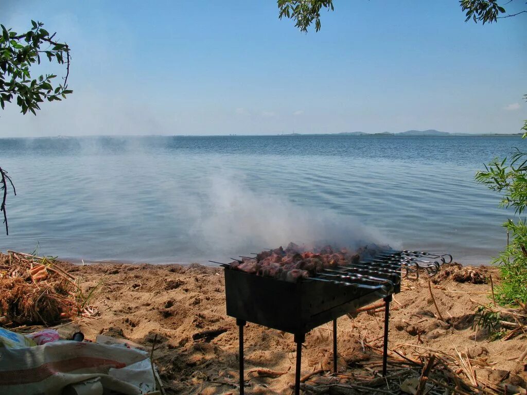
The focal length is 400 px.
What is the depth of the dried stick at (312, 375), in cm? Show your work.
Opposite edges: (300, 381), (323, 369)
Actual span ≈ 26.3 cm
Span in the image = √((323 - 300)² + (381 - 369)²) = 26 px
Distance = focal length × actual span / span in the image = 400 × 26.3 / 26 = 404.6 cm
